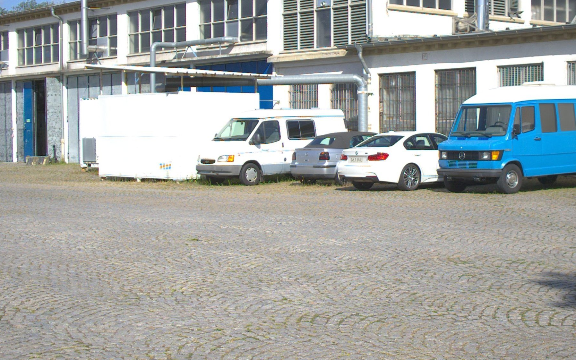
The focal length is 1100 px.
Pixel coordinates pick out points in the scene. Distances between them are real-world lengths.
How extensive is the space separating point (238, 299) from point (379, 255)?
136 inches

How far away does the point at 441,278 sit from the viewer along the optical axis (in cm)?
1156

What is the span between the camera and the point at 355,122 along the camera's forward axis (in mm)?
32644

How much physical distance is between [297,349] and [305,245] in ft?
19.2

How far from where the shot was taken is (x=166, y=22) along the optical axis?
54.6 metres

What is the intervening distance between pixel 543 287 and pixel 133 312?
13.7 ft

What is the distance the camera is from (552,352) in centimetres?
810

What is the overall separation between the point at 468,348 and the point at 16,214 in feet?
43.2

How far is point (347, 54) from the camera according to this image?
37.4 m

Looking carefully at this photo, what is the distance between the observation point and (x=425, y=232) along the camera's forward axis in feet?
51.6

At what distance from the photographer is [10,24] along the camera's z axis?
183 feet

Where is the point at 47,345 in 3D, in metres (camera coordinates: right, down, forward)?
(-1.75, 1.19, 7.99)

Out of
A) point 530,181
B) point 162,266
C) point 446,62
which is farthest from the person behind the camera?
point 446,62

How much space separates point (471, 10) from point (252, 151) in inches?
491

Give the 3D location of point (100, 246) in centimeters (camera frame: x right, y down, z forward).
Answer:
(-237, 84, 1393)

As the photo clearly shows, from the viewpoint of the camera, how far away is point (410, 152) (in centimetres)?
2628

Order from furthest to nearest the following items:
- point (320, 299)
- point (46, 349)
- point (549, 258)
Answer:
1. point (549, 258)
2. point (320, 299)
3. point (46, 349)

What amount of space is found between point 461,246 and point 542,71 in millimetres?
18117

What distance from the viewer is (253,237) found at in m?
14.8

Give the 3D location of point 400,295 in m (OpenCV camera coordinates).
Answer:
(1.08, 1.10, 10.50)

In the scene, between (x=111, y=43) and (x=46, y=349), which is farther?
(x=111, y=43)

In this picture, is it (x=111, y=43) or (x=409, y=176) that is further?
(x=111, y=43)
